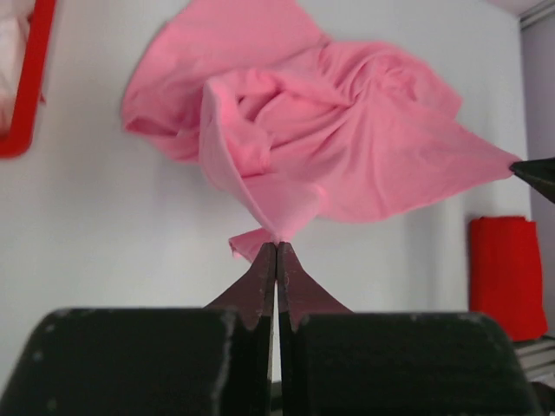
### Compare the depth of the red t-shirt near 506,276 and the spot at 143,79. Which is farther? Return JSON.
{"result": "red t-shirt near 506,276"}

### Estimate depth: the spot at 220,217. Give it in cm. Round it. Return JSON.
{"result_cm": 42}

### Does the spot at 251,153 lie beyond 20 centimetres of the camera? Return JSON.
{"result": true}

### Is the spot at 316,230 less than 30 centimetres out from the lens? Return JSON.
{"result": false}

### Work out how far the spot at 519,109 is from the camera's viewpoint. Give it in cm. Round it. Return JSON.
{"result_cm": 75}

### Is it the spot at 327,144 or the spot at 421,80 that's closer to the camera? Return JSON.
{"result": "spot at 327,144"}

